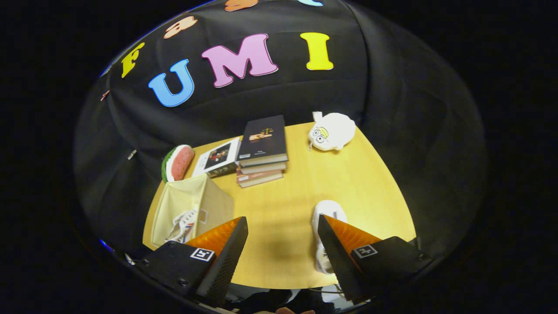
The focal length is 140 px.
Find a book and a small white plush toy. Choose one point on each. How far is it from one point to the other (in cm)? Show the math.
Book: pixel (264, 144), depth ≈ 47.4 cm
Small white plush toy: pixel (332, 132), depth ≈ 49.5 cm
Offset in the image plane ≈ 25.1 cm
Depth offset = 49.5 - 47.4 = 2.1 cm
Straight-line distance = √(offset in the image plane² + depth offset²) = √(25.1² + 2.1²) = 25.2 cm
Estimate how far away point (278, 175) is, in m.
0.50
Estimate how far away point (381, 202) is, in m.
0.34
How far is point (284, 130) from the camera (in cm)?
51.6
